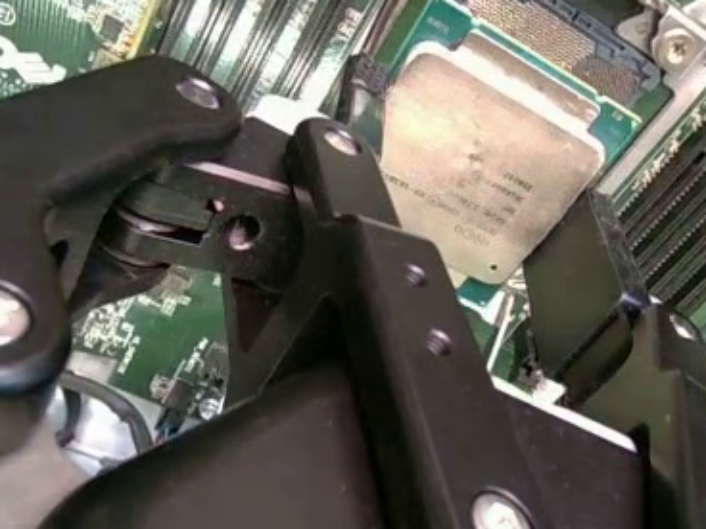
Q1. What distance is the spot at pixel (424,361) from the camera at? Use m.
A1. It's about 0.078 metres away.

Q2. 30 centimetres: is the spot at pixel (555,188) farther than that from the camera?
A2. no

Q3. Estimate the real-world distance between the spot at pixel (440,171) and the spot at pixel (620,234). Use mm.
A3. About 38 millimetres, straight-line.

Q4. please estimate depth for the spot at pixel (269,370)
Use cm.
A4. Approximately 10.2 centimetres.

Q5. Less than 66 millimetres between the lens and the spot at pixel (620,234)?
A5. no

